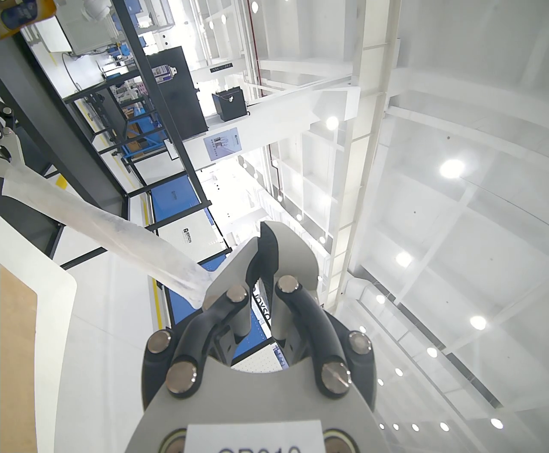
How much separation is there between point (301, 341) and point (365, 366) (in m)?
0.02

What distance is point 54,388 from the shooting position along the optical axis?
40.8cm

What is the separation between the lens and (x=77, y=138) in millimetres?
738

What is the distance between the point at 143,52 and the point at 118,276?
2.11m

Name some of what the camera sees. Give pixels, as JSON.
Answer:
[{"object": "strip", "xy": [107, 228]}]

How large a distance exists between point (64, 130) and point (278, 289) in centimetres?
96.4

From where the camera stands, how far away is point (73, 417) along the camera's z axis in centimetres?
98.0

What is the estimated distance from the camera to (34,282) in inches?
19.22

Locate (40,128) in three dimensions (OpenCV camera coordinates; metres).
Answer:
(-0.617, -0.278, 0.519)

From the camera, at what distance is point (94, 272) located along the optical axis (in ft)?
5.59

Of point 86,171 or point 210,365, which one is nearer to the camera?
point 210,365

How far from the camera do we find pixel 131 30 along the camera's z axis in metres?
0.46

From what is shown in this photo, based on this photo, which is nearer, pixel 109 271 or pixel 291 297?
pixel 291 297

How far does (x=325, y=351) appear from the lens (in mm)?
63

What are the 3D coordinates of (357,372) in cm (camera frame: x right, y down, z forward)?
(2.8, 4.4, 6.3)

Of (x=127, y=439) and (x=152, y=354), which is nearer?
(x=152, y=354)

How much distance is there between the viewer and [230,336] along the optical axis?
3.10 inches
